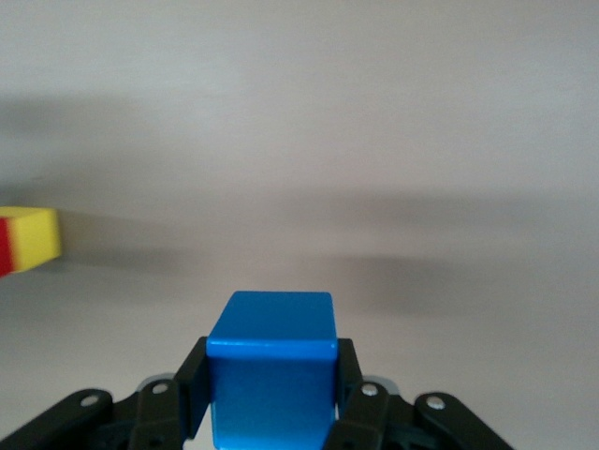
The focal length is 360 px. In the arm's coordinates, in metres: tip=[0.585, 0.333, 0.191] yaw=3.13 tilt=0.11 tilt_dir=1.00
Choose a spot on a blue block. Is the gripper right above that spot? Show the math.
Blue block: at (272, 367)
Going straight down, the gripper lands at: (278, 358)
Gap right in the image ≈ 0.001 m
Gap up in the image ≈ 0.012 m, ignoring height (the point only appears below the landing spot because of the viewpoint)
Image right, in the arm's axes = (cos(yaw), sin(yaw)) = (cos(3.13), sin(3.13)) = (-1.000, 0.012)
Image up, in the arm's axes = (-sin(yaw), cos(yaw)) = (-0.012, -1.000)
Move = gap right × image right + gap up × image up = 0.001 × (-1.000, 0.012) + 0.012 × (-0.012, -1.000) = (-0.001, -0.012) m
Target = tip + move = (0.585, 0.333) + (-0.001, -0.012) = (0.584, 0.321) m
Length of the move = √((-0.001)² + (-0.012)²) = 0.012 m
Lined up (within 0.02 m)? 0.012 < 0.02, so yes
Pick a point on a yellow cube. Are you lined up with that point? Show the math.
Yellow cube: at (36, 239)
Going straight down, the gripper lands at: (278, 358)
Gap right in the image ≈ -0.244 m
Gap up in the image ≈ 0.014 m
Image right, in the arm's axes = (cos(yaw), sin(yaw)) = (cos(3.13), sin(3.13)) = (-1.000, 0.012)
Image up, in the arm's axes = (-sin(yaw), cos(yaw)) = (-0.012, -1.000)
Move = gap right × image right + gap up × image up = -0.244 × (-1.000, 0.012) + 0.014 × (-0.012, -1.000) = (0.244, -0.017) m
Target = tip + move = (0.585, 0.333) + (0.244, -0.017) = (0.829, 0.316) m
Length of the move = √(0.244² + (-0.017)²) = 0.245 m
Lined up (within 0.02 m)? 0.245 ≥ 0.02, so no
